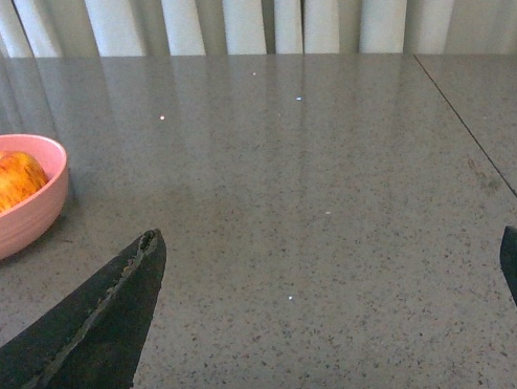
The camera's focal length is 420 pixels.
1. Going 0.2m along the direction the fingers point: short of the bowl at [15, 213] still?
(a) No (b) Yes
a
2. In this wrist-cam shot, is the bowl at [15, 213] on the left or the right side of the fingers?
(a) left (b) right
a
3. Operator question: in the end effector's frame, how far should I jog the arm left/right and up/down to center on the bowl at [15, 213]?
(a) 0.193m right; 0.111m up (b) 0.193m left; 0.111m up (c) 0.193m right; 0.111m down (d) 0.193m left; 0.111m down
d
